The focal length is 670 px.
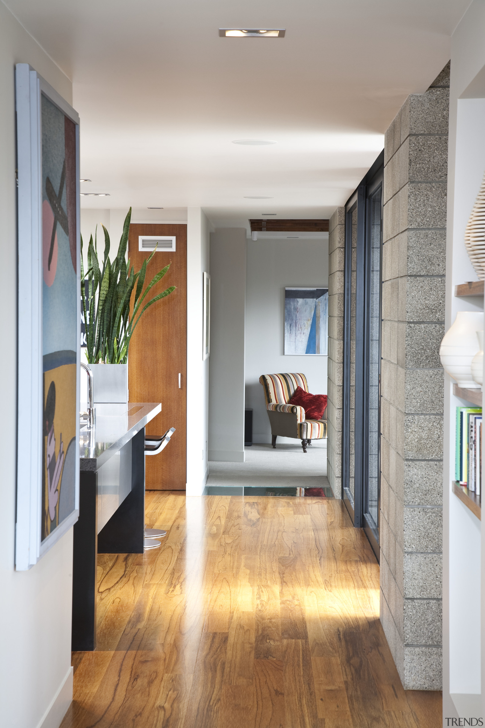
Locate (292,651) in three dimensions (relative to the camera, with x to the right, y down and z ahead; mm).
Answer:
(229, 1318, 3074)

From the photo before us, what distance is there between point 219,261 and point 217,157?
355cm

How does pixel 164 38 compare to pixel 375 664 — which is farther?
pixel 375 664

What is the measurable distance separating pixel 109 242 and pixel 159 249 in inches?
47.0

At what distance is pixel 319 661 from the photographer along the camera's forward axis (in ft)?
9.77

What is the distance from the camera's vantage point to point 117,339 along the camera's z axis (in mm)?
4371

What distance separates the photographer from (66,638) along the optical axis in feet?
8.56

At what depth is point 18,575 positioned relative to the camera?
2064mm

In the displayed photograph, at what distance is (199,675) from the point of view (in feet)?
9.34

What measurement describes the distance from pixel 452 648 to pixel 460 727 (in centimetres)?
22

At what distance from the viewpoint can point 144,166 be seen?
13.8ft

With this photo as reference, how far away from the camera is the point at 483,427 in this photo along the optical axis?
1.70 meters

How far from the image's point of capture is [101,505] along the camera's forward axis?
336cm

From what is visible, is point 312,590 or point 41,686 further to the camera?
point 312,590

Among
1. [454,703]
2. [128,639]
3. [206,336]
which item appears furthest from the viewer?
[206,336]

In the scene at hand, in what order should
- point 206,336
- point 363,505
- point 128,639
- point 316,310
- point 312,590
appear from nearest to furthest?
point 128,639 < point 312,590 < point 363,505 < point 206,336 < point 316,310

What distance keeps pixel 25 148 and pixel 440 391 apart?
177 cm

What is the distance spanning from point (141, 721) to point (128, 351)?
4138 millimetres

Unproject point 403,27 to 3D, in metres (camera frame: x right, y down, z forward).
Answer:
(0.50, -1.05, 2.09)

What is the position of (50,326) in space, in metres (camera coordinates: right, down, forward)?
(-0.63, -0.12, 2.18)

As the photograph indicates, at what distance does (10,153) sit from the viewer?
1.94m

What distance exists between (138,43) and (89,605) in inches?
94.7

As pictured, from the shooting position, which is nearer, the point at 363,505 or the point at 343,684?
the point at 343,684
